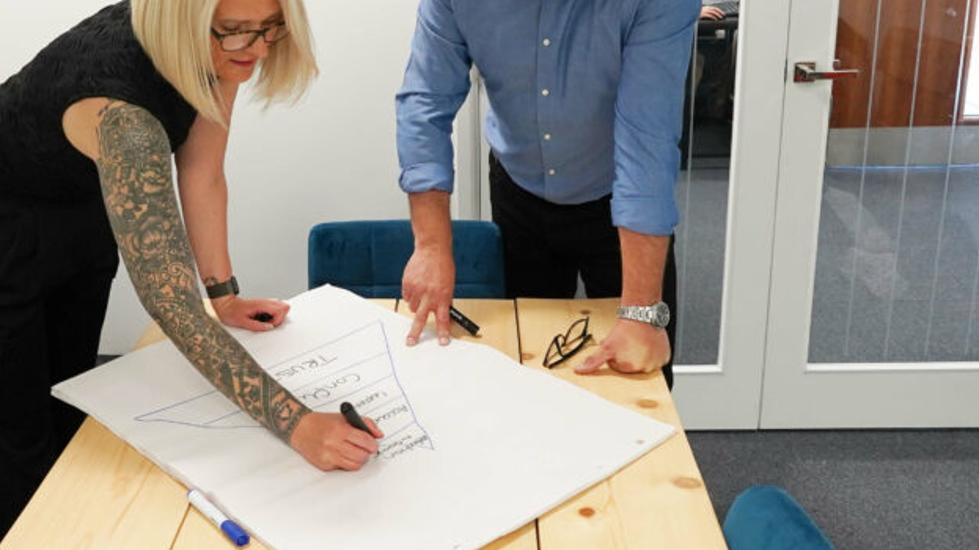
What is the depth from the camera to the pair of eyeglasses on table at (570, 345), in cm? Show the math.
Edges: (541, 363), (589, 327)
Real size parallel to the image plane ≈ 9.5 cm
Size in pixels = sqrt((589 - 541)^2 + (363 - 327)^2) = 60 px
Focal length ≈ 1080 px
Distance = focal length * real size / size in pixels = 1080 * 9.5 / 60 = 171.0 cm
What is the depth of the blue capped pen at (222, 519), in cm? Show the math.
Edges: (189, 490), (247, 546)
Real size parallel to the image plane ≈ 9.4 cm
Size in pixels = sqrt((247 - 189)^2 + (546 - 490)^2) = 81 px
Distance = focal length * real size / size in pixels = 1080 * 9.4 / 81 = 125.3 cm
